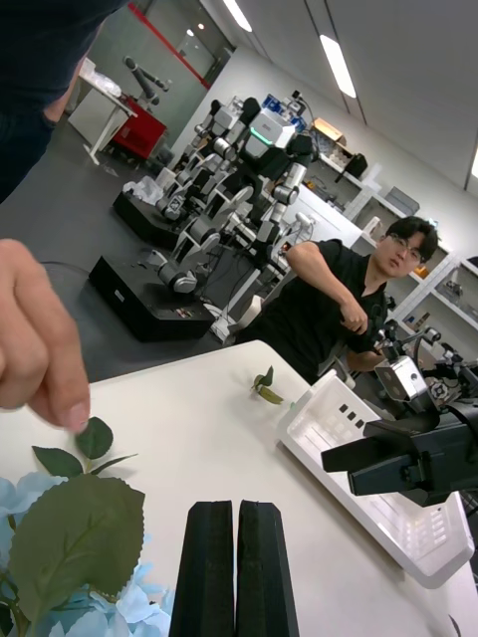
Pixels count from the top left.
Is it the point at [145, 244] or the point at [200, 191] that's farther from the camera? Answer: The point at [145, 244].
If I'm looking through this camera, how far away is the point at [31, 424], in feet? Answer: About 1.4ft.
Quick one: the point at [445, 295] nearer the lens than the point at [184, 470]? Answer: No.
depth of the point at [291, 162]
[feet] Answer: About 7.0ft.
Find the distance between the point at [73, 298] and the camera. [feet] Answer: About 7.2ft.
